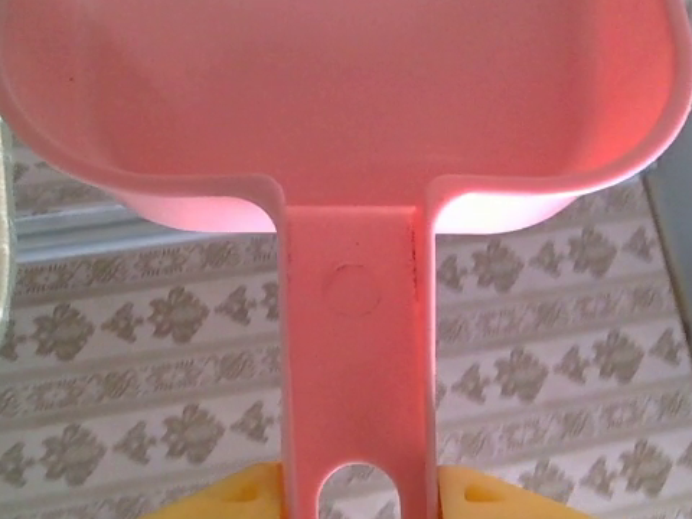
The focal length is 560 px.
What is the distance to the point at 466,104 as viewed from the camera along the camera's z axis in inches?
5.46

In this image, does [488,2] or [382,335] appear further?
[488,2]

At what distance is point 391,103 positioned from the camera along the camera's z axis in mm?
138

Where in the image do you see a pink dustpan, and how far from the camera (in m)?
(332,72), 0.138 m

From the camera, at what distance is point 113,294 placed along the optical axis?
0.675 meters

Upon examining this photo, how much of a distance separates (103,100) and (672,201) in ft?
4.139

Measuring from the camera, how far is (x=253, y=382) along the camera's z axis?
66.2 centimetres

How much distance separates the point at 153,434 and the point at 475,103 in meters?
0.607

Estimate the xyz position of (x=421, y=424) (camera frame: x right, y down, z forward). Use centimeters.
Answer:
(1.1, 2.5, 8.2)

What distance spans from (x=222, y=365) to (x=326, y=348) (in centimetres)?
60.8

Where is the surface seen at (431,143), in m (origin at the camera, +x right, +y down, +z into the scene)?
(0.021, -0.028, 0.136)

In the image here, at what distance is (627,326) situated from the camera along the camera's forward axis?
0.723 m

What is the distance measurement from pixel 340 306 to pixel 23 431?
0.676 m

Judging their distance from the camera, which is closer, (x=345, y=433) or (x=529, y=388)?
(x=345, y=433)

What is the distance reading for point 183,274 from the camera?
2.262 feet

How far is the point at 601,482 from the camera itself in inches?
26.40

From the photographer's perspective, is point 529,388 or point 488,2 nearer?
point 488,2

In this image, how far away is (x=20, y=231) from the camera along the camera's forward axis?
2.137 feet
